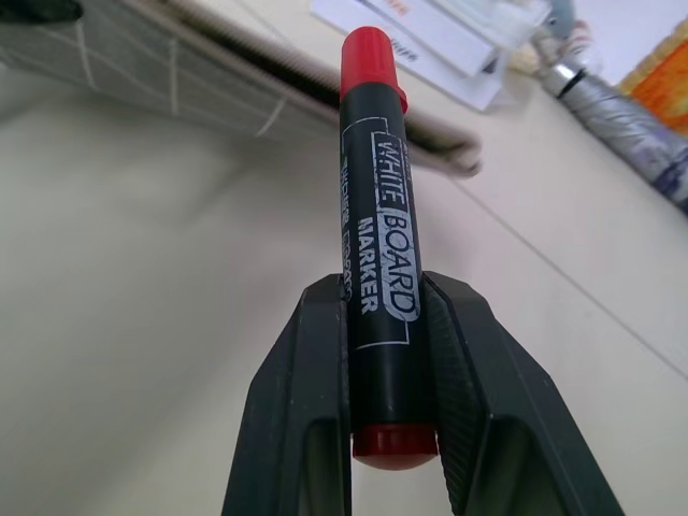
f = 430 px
What's the z-distance of the red marker near (376,216) from the camera? [cm] 9.5 cm
What's the z-distance of point (202,146) from the camera? [cm] 21.6 cm
What's the z-distance of point (568,315) from the camera? [cm] 27.0 cm
What's the z-distance of point (225,195) from the camera? [cm] 20.6 cm
What's the z-distance of point (605,165) from the camera? [cm] 42.4 cm
What's the z-distance of point (674,371) from the camera? [cm] 28.1 cm
